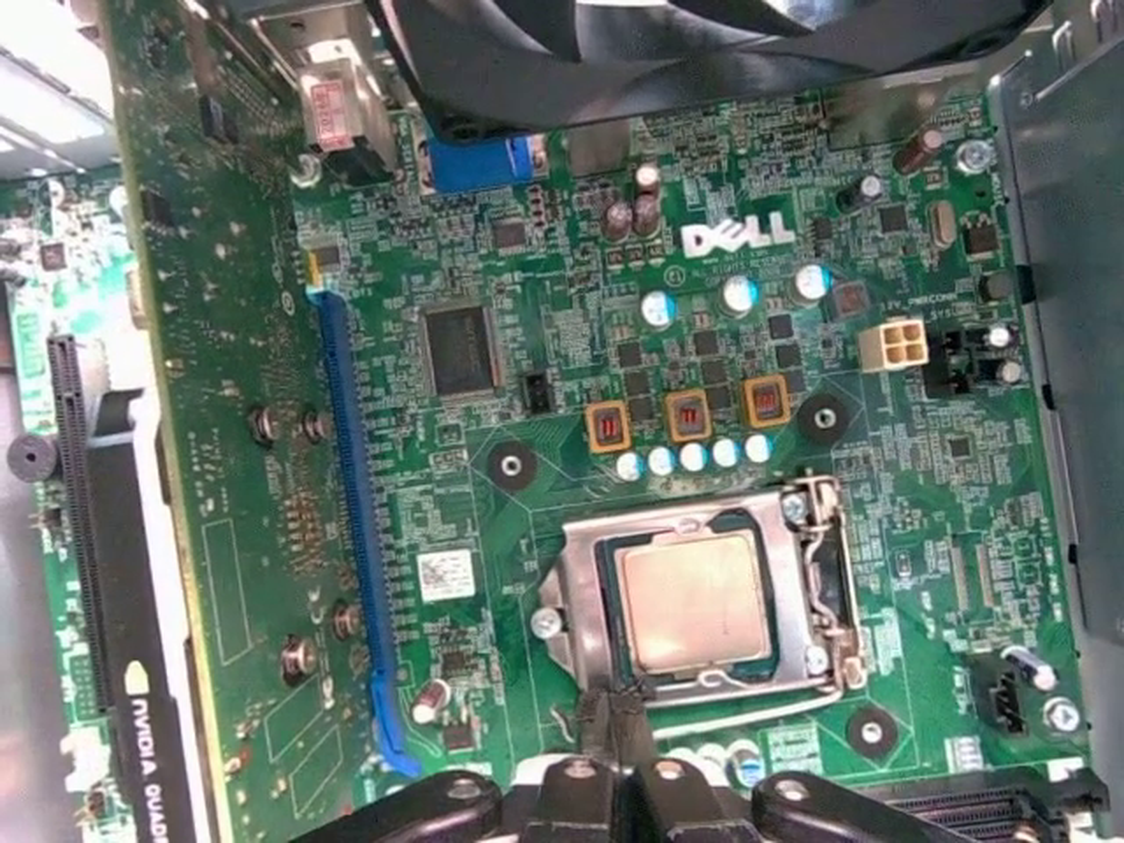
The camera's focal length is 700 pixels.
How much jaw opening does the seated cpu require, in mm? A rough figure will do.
32mm or so.
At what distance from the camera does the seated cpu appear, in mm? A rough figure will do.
Maybe 159mm.
